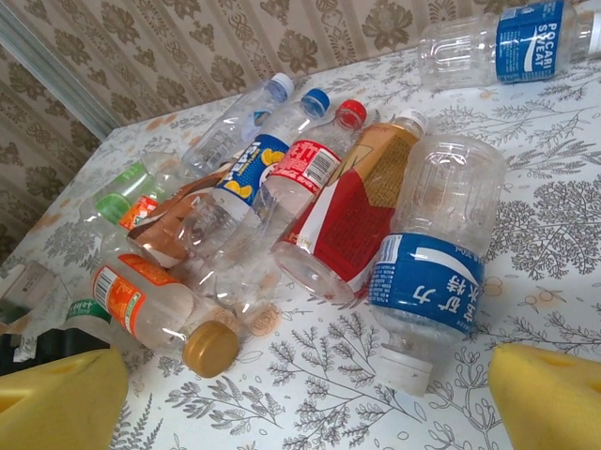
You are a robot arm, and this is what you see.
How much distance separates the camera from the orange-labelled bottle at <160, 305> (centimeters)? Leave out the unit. 30.1
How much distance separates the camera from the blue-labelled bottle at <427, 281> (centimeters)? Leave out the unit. 20.4
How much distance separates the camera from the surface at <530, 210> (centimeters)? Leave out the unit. 26.7
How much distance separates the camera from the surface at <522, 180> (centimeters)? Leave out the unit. 28.5
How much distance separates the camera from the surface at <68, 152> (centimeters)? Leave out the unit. 75.6
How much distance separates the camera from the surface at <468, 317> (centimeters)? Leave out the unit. 20.7
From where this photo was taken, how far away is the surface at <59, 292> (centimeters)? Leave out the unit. 46.8
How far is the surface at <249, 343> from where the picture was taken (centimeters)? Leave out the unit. 29.9
